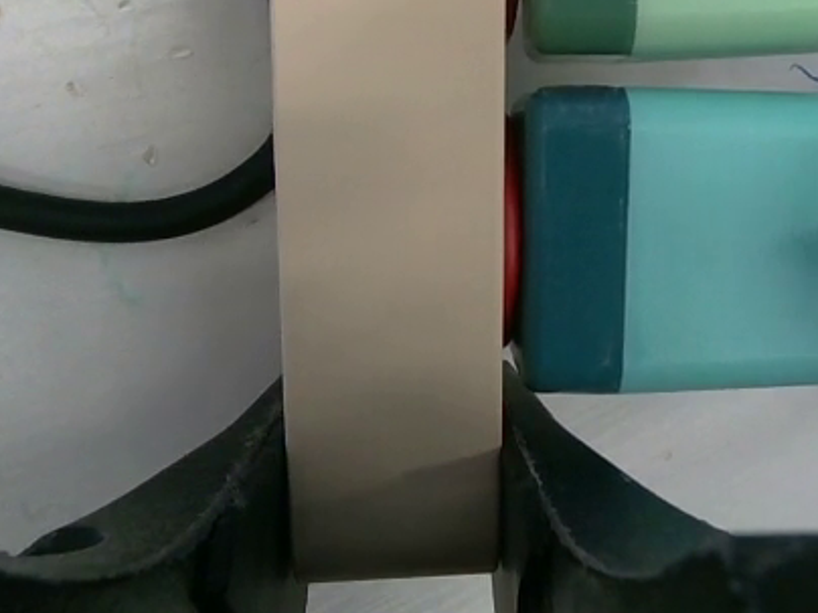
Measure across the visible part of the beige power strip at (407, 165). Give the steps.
Actual span ≈ 2.7 cm
Endpoints: (278, 165), (503, 165)
Apparent span = 503 − 278 = 225 px
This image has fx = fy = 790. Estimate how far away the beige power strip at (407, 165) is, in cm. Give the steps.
Distance from the camera = focal length × actual span ÷ apparent span = 790 × 2.7 ÷ 225 = 9.5 cm
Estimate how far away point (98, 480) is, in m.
0.139
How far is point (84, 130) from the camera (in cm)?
12.9
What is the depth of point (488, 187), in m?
0.096
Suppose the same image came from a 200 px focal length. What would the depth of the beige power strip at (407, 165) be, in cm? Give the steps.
Distance from the camera = focal length × actual span ÷ apparent span = 200 × 2.7 ÷ 225 = 2.4 cm
